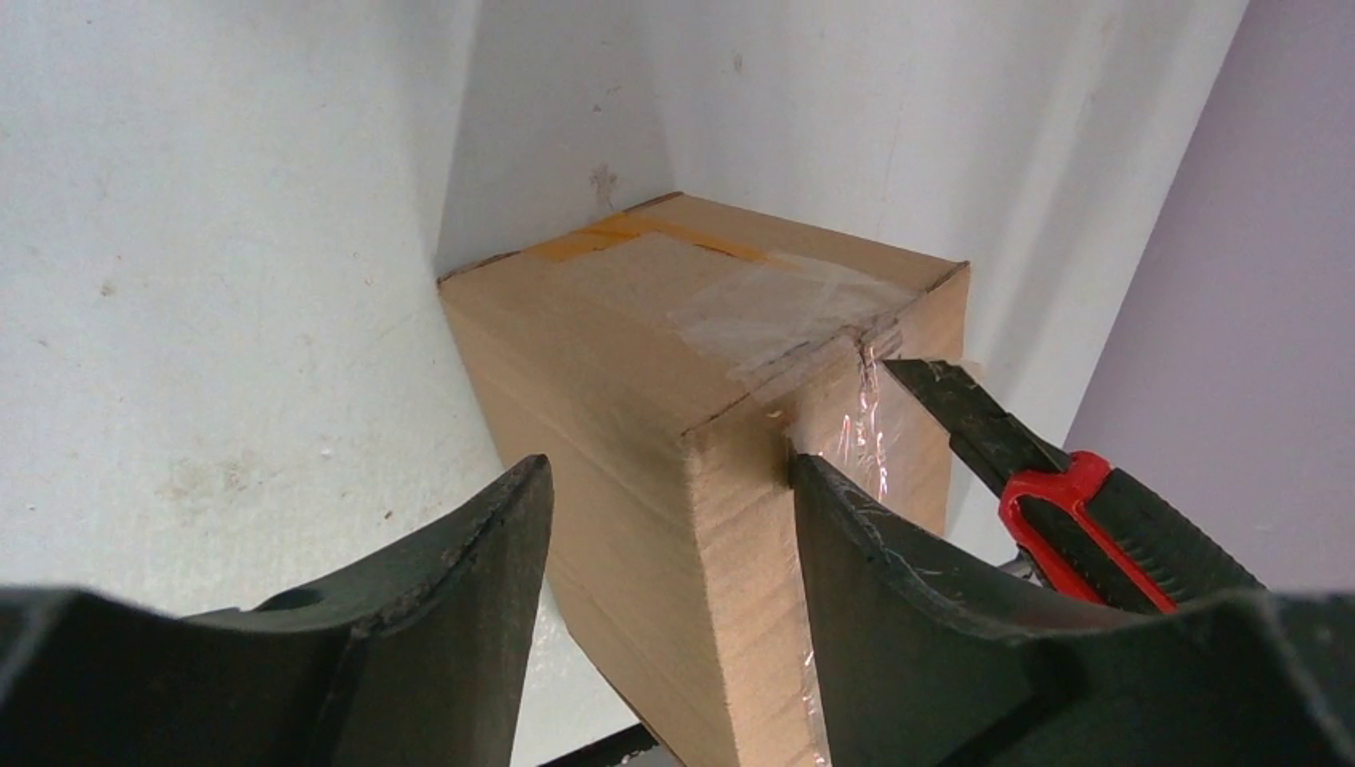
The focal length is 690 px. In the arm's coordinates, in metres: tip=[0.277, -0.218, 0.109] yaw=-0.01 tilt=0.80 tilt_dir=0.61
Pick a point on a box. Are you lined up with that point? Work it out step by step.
Box: at (675, 336)
Going straight down, the gripper lands at: (671, 466)
Gap right in the image ≈ 0.014 m
Gap up in the image ≈ 0.021 m
Image right, in the arm's axes = (cos(yaw), sin(yaw)) = (cos(-0.01), sin(-0.01)) = (1.000, -0.010)
Image up, in the arm's axes = (-sin(yaw), cos(yaw)) = (0.010, 1.000)
Move = gap right × image right + gap up × image up = 0.014 × (1.000, -0.010) + 0.021 × (0.010, 1.000) = (0.014, 0.021) m
Goal = tip + move = (0.277, -0.218) + (0.014, 0.021) = (0.291, -0.197) m
Distance to move = √(0.014² + 0.021²) = 0.025 m
Lined up (within 0.02 m)? 0.025 ≥ 0.02, so no
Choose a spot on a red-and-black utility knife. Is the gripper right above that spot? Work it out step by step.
Red-and-black utility knife: at (1117, 552)
Going straight down, the gripper lands at: (671, 466)
Gap right in the image ≈ 0.047 m
Gap up in the image ≈ -0.003 m
Image right, in the arm's axes = (cos(yaw), sin(yaw)) = (cos(-0.01), sin(-0.01)) = (1.000, -0.010)
Image up, in the arm's axes = (-sin(yaw), cos(yaw)) = (0.010, 1.000)
Move = gap right × image right + gap up × image up = 0.047 × (1.000, -0.010) + (-0.003) × (0.010, 1.000) = (0.047, -0.003) m
Goal = tip + move = (0.277, -0.218) + (0.047, -0.003) = (0.324, -0.221) m
Distance to move = √(0.047² + (-0.003)²) = 0.047 m
Lined up (within 0.02 m)? 0.047 ≥ 0.02, so no
